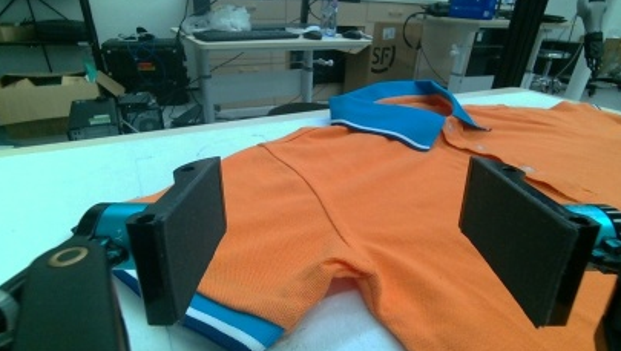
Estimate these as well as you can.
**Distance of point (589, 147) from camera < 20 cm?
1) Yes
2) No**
2

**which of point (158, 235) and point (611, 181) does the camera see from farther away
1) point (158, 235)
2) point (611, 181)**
2

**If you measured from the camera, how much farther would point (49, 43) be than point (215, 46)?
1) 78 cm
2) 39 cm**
1

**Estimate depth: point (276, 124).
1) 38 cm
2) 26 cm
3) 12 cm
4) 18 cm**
1

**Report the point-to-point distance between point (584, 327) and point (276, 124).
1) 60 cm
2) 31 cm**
2

